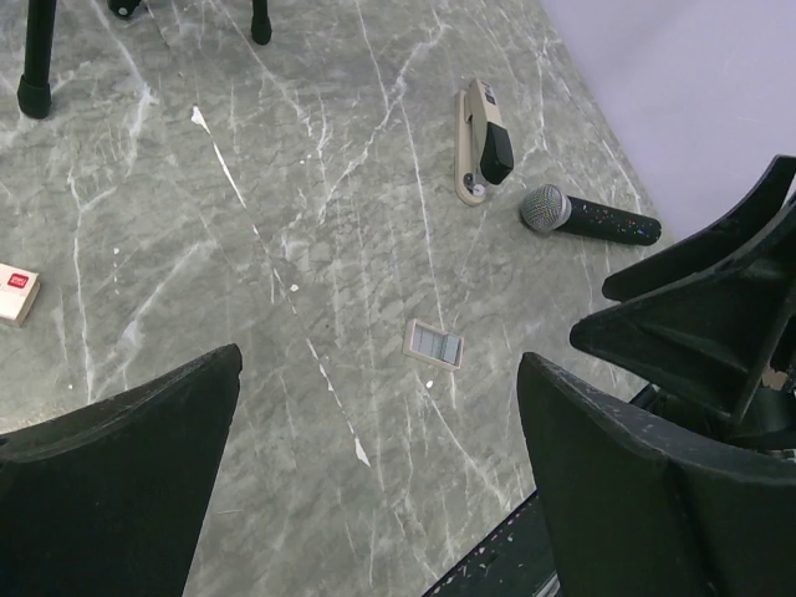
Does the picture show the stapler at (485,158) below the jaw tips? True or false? False.
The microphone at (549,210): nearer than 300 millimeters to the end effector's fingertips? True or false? false
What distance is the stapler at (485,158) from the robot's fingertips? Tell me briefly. The stapler at (485,158) is located 39.8 centimeters from the end effector's fingertips.
